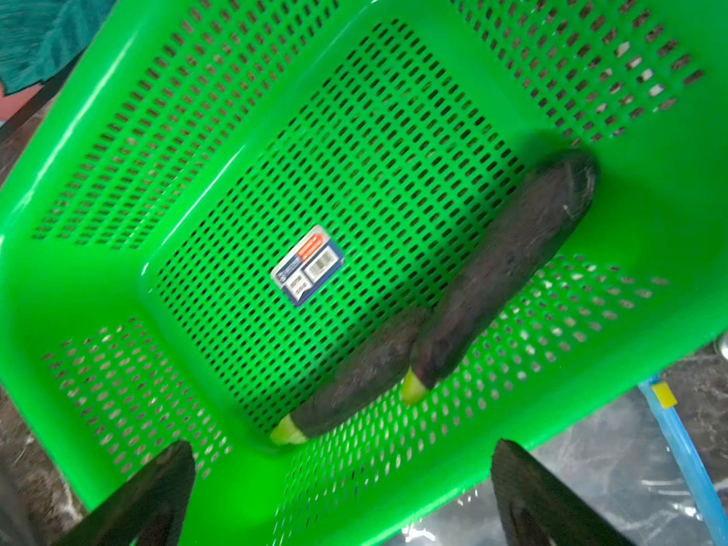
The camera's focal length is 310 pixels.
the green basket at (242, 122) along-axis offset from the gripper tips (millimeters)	180
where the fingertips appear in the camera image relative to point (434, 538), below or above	above
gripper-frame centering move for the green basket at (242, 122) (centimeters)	7.2 to the left; 8.5 up
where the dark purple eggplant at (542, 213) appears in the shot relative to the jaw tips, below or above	above
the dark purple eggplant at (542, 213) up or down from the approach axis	up
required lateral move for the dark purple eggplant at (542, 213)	right
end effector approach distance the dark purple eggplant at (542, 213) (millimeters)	108
